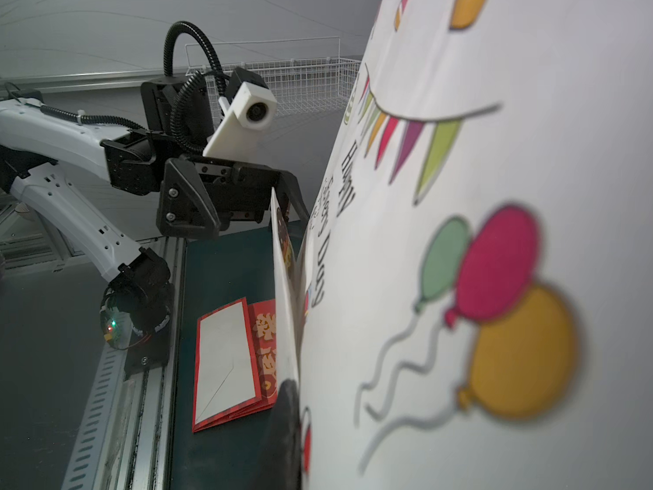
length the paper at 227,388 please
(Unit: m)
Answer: 0.192
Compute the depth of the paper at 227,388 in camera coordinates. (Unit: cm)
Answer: 46.2
